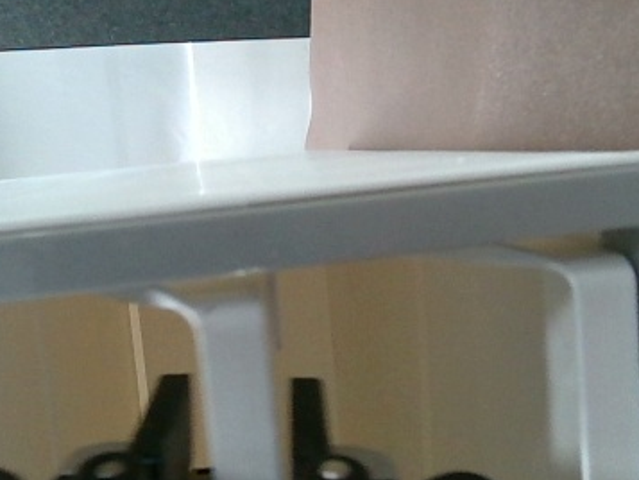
Query: depth from camera for the spot at pixel (571, 321)
Report lengths in centimeters. Round it.
Result: Roughly 13 centimetres from the viewpoint.
Query: which is deeper the spot at pixel (550, 335) or the spot at pixel (298, 242)
Result: That would be the spot at pixel (550, 335).
Query: Where along the depth axis is the spot at pixel (605, 65), counting from the camera, in centimeters? Round it.
Result: About 17 centimetres from the camera.
Query: Please tell me the depth of the spot at pixel (443, 137) as seen from the camera. Report lengths in centimeters. Round it.
Result: I'd say 28 centimetres.
Query: How far from the camera would you say the spot at pixel (471, 94) is, in centimeters? Round it.
Result: 25 centimetres.
Query: Camera distance of the spot at pixel (281, 459), in centimeters? Round it.
Result: Maybe 13 centimetres.
Query: Can you estimate how far the spot at pixel (298, 242) is from the spot at pixel (443, 137), in centimeters? Round it.
Result: My estimate is 18 centimetres.
